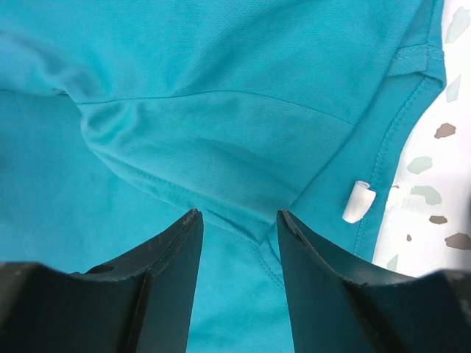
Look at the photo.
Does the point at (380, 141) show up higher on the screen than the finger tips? Yes
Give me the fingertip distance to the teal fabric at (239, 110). 7.4 cm
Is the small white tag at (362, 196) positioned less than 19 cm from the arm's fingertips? Yes
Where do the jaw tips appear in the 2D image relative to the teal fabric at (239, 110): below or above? Below
